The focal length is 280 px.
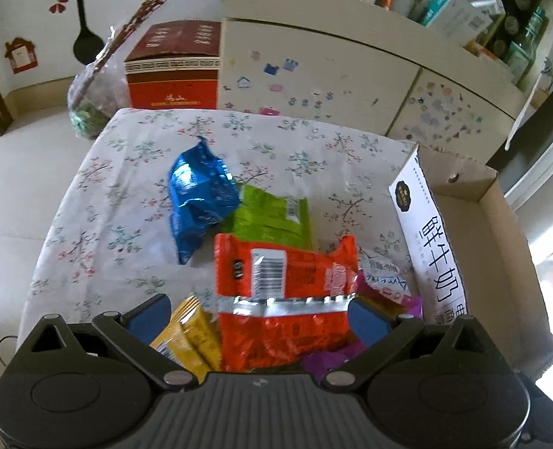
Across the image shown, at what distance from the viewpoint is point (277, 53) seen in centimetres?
29.4

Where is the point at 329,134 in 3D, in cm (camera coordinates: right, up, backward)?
(7.5, 12.5, -36.7)

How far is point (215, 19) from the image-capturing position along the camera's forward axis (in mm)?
577

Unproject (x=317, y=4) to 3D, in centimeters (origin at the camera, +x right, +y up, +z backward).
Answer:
(5.1, 25.0, -23.7)

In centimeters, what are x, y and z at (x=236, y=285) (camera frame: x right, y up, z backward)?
(-2.4, -3.7, -16.2)

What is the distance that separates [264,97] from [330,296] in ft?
0.946

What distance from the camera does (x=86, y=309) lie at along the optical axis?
19.6 centimetres

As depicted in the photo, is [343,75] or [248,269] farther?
[343,75]

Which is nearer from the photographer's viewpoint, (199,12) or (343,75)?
(343,75)

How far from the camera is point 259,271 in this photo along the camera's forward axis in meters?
0.157

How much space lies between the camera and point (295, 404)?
0.168 ft

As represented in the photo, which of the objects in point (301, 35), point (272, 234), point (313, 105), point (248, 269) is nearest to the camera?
point (248, 269)

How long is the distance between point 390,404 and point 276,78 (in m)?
0.362

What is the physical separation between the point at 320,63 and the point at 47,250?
38.7cm

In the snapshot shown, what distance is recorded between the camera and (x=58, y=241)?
8.75 inches

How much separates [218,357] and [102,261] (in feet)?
0.490

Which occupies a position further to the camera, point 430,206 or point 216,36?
point 216,36

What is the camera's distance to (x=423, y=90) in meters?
0.323

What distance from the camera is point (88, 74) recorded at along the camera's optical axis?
530 millimetres

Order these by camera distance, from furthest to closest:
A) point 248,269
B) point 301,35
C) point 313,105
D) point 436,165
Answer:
point 313,105
point 436,165
point 301,35
point 248,269

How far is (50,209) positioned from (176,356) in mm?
624

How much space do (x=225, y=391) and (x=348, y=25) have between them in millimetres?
356

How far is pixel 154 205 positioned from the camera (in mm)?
265
